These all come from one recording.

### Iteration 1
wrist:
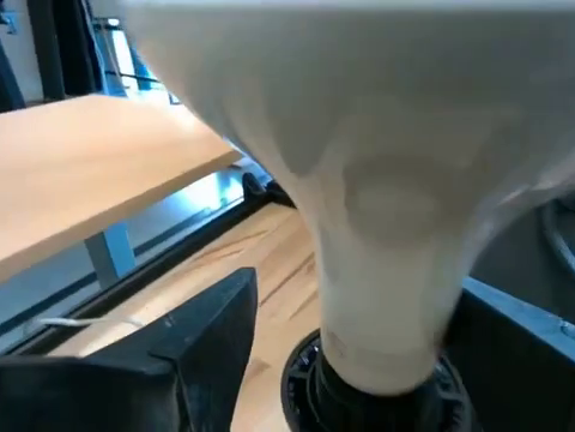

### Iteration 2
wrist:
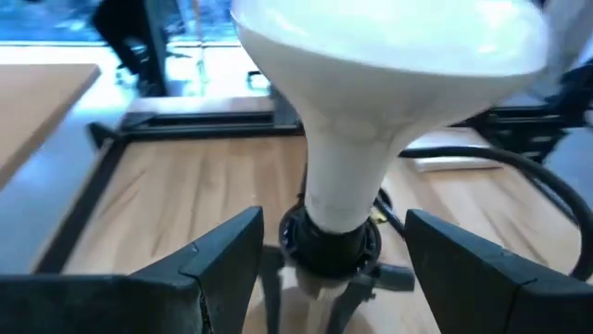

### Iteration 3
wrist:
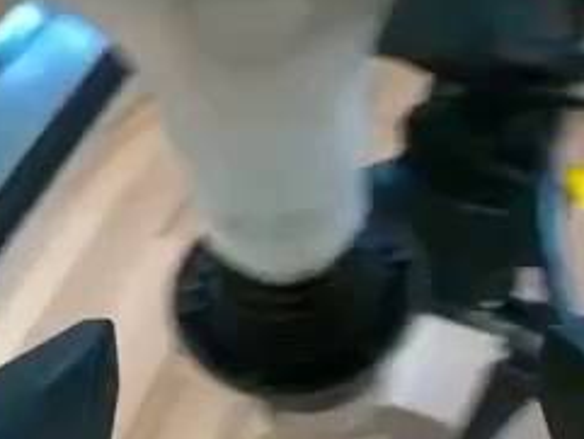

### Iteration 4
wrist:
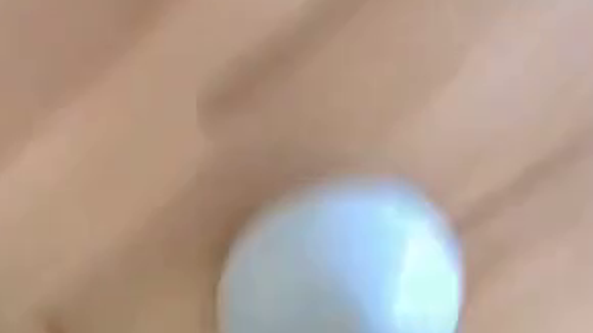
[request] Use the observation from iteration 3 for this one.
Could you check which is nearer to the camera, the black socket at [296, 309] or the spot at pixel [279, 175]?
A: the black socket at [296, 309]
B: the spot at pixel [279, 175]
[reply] B
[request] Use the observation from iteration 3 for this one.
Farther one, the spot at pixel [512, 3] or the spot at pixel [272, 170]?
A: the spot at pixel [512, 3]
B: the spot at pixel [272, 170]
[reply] A
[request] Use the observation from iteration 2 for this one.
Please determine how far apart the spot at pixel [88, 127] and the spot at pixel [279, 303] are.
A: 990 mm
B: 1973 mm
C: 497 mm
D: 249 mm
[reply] C
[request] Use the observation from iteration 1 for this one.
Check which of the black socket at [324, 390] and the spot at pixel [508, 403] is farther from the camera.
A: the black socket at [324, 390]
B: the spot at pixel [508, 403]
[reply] A
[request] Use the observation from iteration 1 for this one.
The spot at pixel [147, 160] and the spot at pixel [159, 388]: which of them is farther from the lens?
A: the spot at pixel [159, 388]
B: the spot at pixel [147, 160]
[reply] B
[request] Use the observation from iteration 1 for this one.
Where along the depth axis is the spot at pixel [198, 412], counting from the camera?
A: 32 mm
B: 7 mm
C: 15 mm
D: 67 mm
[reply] D
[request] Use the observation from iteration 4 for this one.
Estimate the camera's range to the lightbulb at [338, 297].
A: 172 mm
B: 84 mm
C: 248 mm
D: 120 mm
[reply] C
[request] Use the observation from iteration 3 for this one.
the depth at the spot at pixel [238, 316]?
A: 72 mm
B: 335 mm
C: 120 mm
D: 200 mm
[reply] D
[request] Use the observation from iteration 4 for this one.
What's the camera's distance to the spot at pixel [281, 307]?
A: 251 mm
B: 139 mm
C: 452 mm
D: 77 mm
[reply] A
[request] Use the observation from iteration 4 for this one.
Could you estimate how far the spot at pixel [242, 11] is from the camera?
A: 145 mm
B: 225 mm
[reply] B
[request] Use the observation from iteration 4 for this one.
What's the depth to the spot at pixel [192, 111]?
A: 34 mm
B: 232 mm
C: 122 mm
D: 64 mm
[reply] B
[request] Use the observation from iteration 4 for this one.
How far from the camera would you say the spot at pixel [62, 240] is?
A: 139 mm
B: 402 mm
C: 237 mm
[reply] C
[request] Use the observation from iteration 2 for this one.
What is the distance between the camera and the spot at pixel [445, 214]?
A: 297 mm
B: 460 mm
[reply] B
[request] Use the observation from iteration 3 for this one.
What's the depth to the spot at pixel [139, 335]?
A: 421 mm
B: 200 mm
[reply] A
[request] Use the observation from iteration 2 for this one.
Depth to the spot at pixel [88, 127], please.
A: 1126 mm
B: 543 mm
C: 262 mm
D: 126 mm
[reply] B
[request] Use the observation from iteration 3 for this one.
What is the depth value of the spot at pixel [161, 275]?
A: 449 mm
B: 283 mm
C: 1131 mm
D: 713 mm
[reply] A
